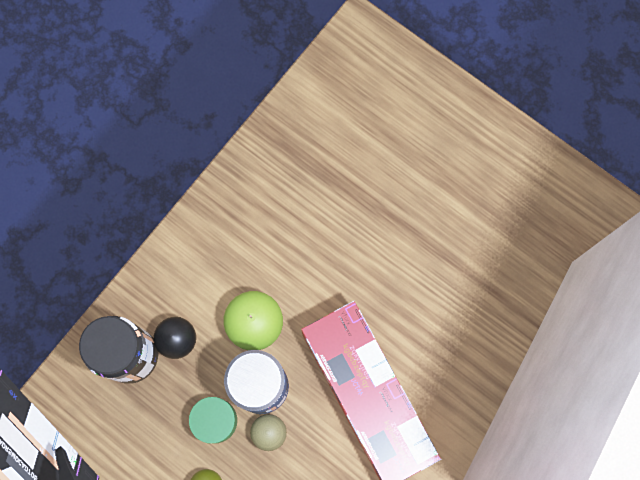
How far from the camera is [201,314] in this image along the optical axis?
1.19 meters

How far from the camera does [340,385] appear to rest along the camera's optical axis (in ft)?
3.59

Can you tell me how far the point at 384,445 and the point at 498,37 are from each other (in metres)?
1.15

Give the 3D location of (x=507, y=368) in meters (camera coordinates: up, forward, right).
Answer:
(-0.155, 1.170, 0.227)

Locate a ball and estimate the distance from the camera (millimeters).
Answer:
(268, 432), 1114 millimeters

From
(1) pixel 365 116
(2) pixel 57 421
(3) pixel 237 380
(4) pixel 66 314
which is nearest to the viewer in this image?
(3) pixel 237 380

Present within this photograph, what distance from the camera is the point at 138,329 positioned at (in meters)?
1.08

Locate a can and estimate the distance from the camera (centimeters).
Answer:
(256, 382), 104.7 centimeters

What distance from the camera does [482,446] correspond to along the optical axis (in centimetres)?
113.1

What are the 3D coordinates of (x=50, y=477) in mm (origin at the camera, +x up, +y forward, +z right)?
(-228, 926, -258)

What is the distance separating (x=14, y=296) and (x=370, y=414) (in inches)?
40.49

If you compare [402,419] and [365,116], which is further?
[365,116]

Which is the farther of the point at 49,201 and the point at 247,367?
the point at 49,201

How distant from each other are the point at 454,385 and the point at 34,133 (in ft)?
3.75

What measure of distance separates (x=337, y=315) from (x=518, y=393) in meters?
0.22

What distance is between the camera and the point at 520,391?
3.514 ft

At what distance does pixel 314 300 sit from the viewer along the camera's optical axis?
1189 mm

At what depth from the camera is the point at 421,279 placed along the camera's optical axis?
1.19m

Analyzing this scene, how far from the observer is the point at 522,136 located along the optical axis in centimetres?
123.0
